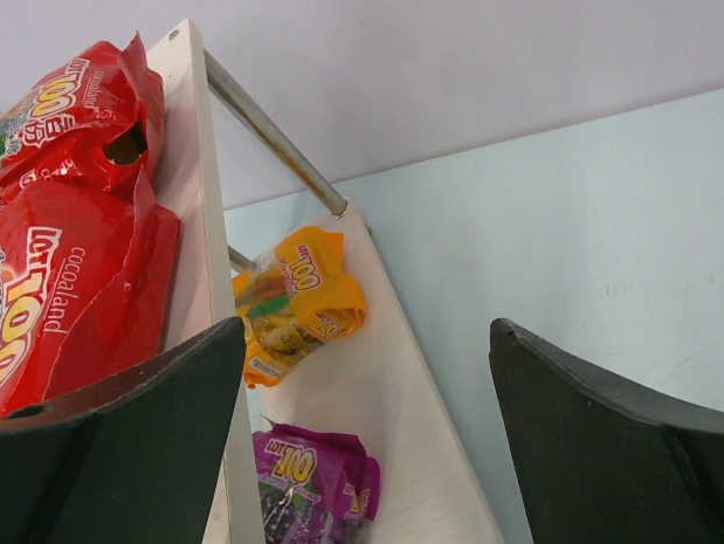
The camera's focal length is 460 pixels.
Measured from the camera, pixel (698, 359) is 38.8 cm away.
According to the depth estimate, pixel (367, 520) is 41.0 cm from the camera.
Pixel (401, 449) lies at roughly 42.6 cm from the camera.
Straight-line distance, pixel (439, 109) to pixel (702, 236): 33.5 cm.
